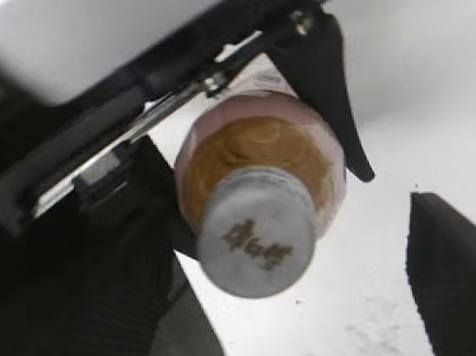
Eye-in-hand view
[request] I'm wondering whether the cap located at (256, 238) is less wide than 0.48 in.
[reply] No
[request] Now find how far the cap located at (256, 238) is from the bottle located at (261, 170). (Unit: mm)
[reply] 19 mm
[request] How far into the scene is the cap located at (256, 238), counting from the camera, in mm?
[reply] 110 mm
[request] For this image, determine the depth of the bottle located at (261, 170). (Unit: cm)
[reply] 12.1 cm
